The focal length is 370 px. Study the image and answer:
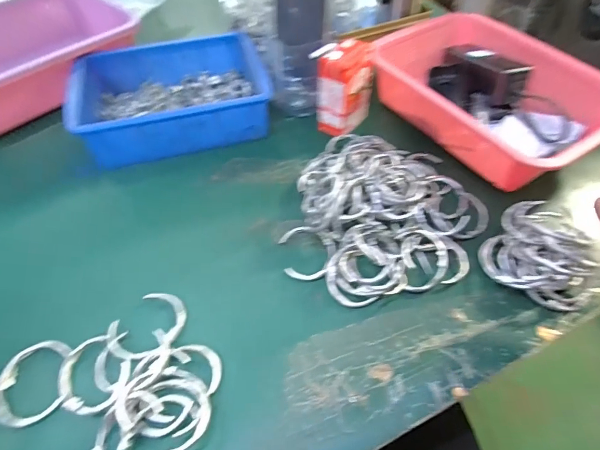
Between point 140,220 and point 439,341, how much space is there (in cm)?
36.1

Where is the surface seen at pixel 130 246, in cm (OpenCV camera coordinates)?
(-19.4, 2.4, 43.5)

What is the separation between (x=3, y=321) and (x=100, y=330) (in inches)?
3.79

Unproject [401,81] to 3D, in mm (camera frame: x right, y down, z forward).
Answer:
(130, -183, 472)

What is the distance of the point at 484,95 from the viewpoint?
493 mm

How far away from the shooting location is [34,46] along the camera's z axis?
25.16 inches

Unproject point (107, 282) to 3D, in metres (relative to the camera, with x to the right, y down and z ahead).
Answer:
(-0.202, 0.060, 0.401)

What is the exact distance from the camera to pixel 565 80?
490 millimetres

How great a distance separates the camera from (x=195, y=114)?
468 millimetres

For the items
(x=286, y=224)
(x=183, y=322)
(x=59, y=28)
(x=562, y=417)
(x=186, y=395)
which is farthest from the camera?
(x=562, y=417)

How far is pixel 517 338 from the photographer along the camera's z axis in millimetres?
348

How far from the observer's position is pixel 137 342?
348 mm

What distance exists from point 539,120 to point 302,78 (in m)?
0.327

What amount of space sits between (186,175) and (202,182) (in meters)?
0.027

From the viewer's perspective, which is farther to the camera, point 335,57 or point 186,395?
point 335,57

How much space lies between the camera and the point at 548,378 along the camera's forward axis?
2.984 feet

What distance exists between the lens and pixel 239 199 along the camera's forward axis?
467mm

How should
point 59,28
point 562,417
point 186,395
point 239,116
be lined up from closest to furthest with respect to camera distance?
point 186,395, point 239,116, point 59,28, point 562,417

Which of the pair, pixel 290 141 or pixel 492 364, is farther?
pixel 290 141

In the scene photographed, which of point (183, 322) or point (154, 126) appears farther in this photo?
point (154, 126)

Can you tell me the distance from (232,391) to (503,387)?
95.7cm

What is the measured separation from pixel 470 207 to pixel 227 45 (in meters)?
0.415

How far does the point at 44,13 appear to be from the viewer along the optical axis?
0.626 metres
